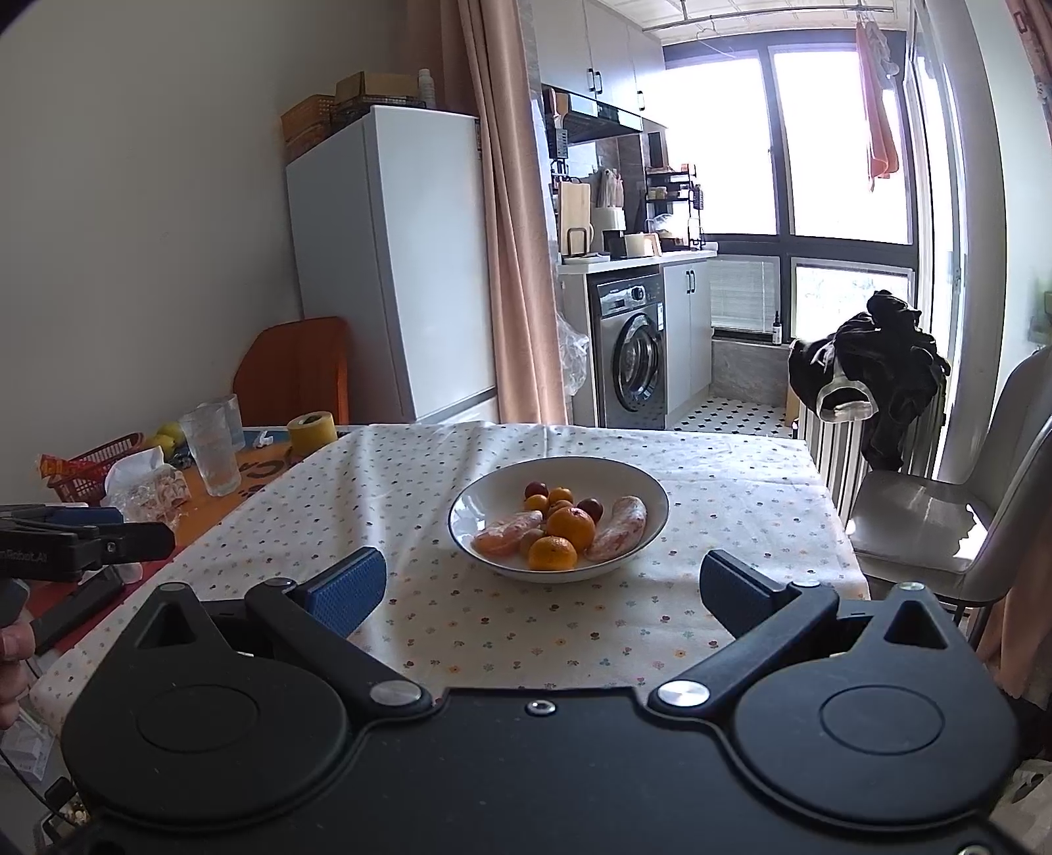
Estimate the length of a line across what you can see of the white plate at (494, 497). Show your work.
True size ≈ 20.2 cm
Edges: (448, 520), (666, 520)
Apparent size = 666 − 448 = 218 px
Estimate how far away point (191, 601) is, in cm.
7.1
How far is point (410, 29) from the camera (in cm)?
135.5
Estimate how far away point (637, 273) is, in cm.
209.3
